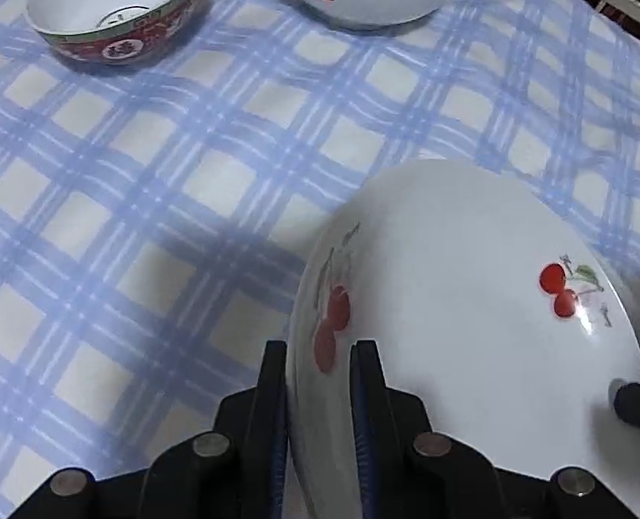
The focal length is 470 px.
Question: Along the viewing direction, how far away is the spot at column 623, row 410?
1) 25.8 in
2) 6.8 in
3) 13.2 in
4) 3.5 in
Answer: 2

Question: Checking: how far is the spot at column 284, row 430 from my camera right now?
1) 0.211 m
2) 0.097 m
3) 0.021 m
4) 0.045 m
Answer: 2

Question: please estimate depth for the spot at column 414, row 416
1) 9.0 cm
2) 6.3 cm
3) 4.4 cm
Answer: 1

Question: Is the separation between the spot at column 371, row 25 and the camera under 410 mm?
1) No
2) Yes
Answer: 2

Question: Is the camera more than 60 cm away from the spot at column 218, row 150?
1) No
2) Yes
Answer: 1

